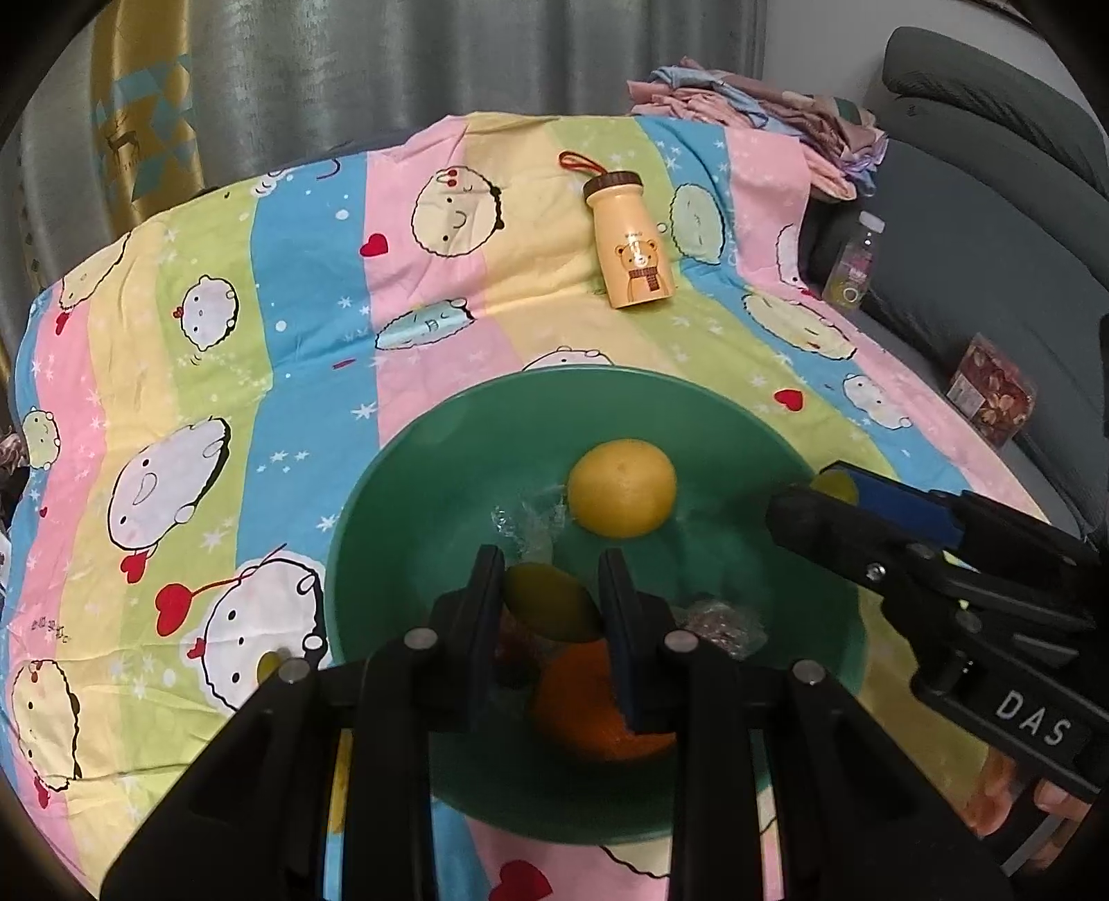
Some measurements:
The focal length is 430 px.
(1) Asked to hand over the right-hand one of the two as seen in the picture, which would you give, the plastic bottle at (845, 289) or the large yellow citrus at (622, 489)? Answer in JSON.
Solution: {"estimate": "the plastic bottle"}
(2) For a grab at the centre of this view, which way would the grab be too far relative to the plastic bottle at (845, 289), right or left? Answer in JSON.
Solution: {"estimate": "left"}
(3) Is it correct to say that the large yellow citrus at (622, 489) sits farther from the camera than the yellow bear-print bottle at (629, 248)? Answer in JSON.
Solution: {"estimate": "no"}
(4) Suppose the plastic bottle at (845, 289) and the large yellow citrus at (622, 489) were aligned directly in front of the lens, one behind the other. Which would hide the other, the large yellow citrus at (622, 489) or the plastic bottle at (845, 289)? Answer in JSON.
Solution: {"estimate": "the large yellow citrus"}
